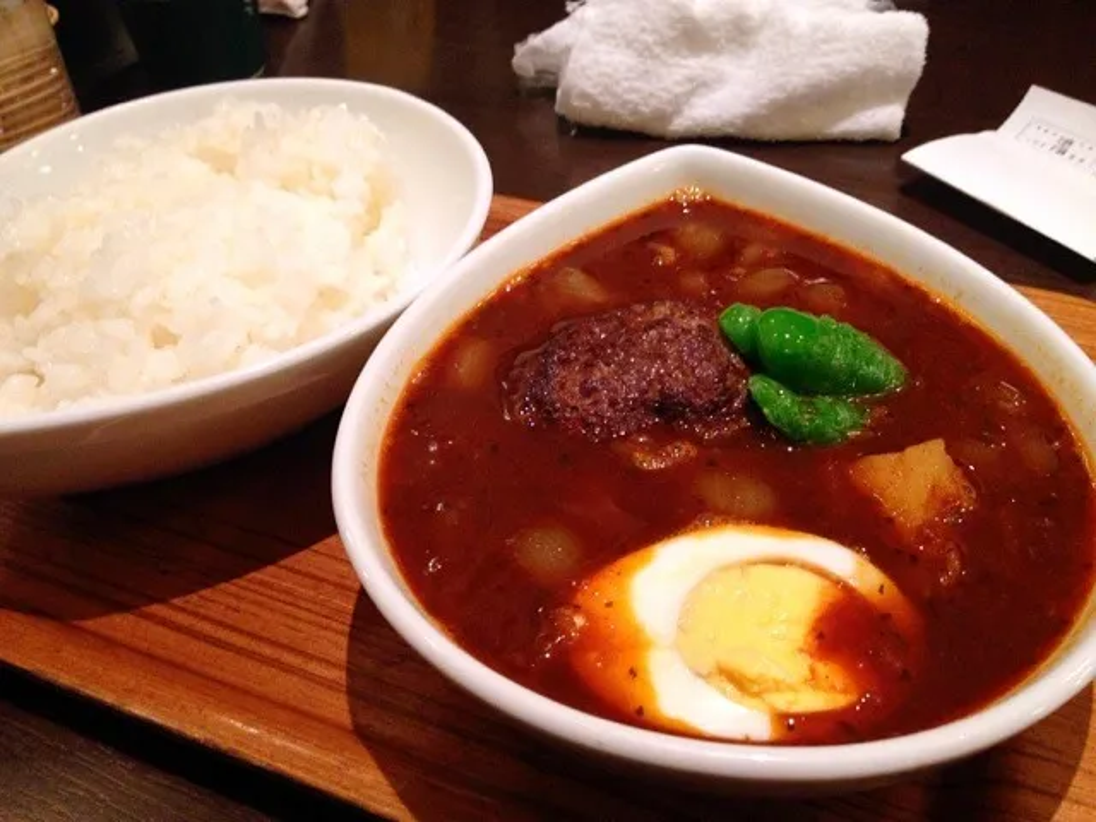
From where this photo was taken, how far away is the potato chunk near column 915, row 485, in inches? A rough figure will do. 10 in
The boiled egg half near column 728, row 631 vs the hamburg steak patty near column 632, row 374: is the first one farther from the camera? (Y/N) N
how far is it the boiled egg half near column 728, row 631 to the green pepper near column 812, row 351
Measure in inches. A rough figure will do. 2 in
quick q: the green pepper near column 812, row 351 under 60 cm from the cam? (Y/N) Y
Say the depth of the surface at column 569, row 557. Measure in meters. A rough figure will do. 0.25 m
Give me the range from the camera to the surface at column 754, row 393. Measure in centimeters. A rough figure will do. 27 cm
